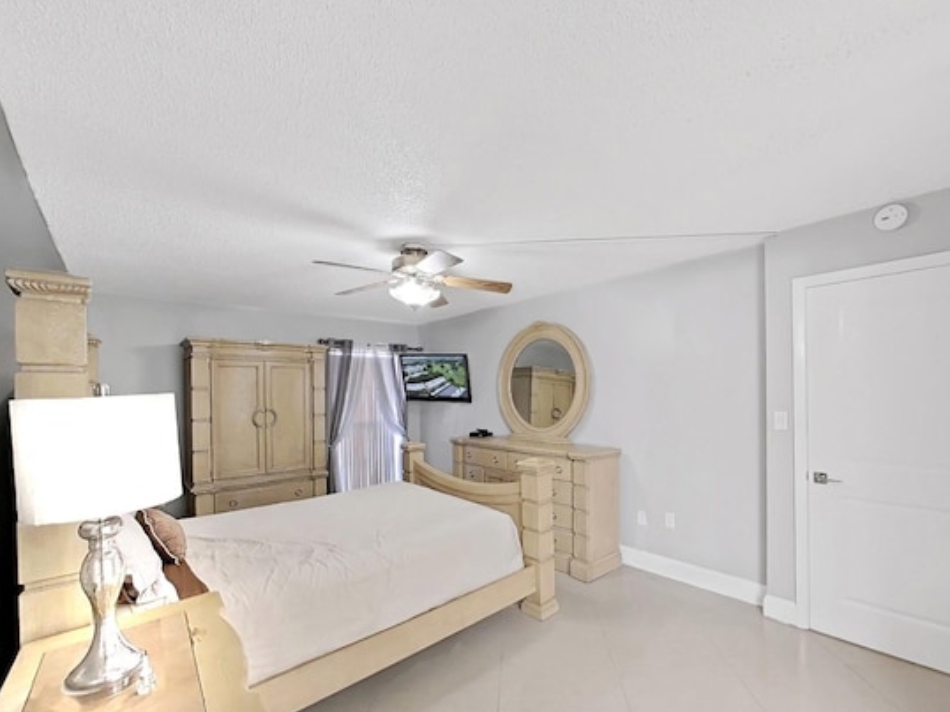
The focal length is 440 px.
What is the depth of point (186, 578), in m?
1.701
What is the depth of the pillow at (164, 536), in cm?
187.4
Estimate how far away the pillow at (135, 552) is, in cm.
150.4
